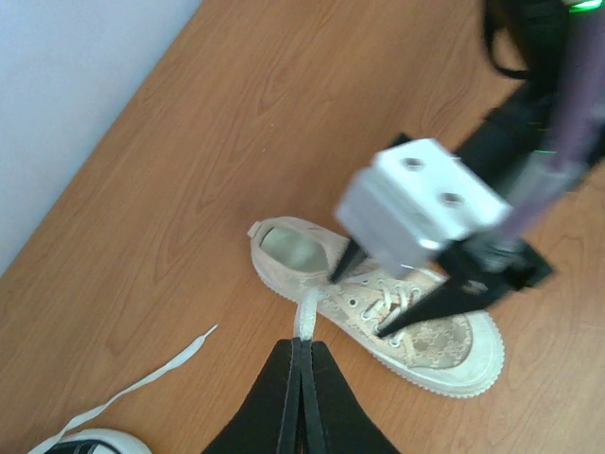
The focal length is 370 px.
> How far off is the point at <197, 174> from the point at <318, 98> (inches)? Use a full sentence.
The point at <197, 174> lies at a distance from the point at <318, 98> of about 7.0 inches.
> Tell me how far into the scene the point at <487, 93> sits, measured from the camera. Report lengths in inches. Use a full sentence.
The point at <487, 93> has a depth from the camera of 16.6 inches.
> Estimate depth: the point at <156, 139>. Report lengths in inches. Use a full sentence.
Along the camera's viewing axis, the point at <156, 139> is 19.3 inches out.
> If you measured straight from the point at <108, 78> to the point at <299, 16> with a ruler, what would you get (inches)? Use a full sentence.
The Euclidean distance from the point at <108, 78> to the point at <299, 16> measures 10.7 inches.
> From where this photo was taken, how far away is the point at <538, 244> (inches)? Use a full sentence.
From where the picture was taken, the point at <538, 244> is about 14.2 inches away.
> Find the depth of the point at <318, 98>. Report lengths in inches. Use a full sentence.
Judging by eye, the point at <318, 98> is 18.2 inches from the camera.
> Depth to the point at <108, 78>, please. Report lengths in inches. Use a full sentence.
Seen from the camera, the point at <108, 78> lies at a depth of 19.3 inches.
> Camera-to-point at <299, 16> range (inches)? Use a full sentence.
The point at <299, 16> has a depth from the camera of 20.0 inches.
